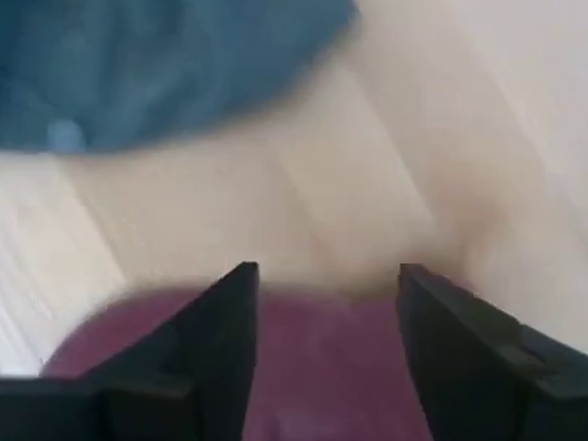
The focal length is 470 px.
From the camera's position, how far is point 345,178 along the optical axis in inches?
8.02

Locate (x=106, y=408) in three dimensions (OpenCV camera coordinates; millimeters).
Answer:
(-15, 15, 36)

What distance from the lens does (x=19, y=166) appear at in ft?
0.753

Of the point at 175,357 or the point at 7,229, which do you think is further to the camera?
the point at 7,229

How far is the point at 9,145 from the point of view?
0.213 metres

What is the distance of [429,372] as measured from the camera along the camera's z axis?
8.9cm

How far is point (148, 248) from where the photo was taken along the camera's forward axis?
22.5 centimetres

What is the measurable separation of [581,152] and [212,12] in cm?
15.9

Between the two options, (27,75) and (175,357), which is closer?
(175,357)

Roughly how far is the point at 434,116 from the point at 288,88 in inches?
2.45

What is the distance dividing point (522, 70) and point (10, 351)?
0.925 ft

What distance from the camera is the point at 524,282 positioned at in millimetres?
197

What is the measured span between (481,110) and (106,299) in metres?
0.195

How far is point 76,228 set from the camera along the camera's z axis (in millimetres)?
230

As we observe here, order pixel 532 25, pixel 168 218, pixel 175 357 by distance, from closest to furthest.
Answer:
pixel 175 357, pixel 532 25, pixel 168 218

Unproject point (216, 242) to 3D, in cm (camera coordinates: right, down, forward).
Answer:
(-3.6, 1.0, 21.8)

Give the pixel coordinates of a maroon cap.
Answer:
(319, 375)

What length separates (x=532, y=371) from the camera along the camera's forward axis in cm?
6.2

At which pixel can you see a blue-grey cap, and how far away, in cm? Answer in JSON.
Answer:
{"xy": [92, 55], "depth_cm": 20.1}
